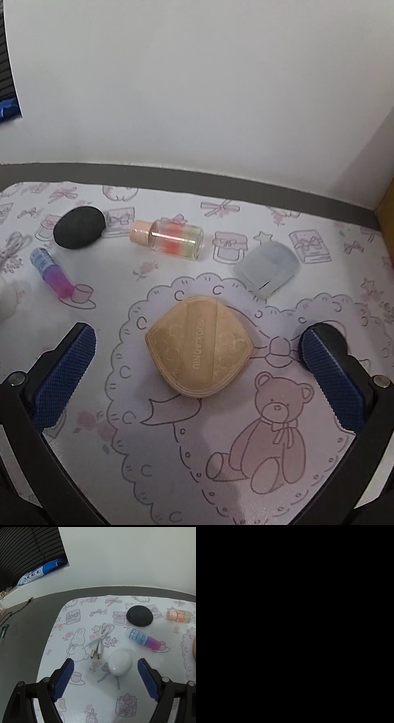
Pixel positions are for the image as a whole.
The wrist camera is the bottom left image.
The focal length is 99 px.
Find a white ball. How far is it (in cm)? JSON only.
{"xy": [120, 663], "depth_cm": 12.5}
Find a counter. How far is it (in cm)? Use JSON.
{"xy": [136, 711], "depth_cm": 10.5}
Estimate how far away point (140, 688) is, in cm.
12.5
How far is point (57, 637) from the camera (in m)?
0.194
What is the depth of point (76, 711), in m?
0.113
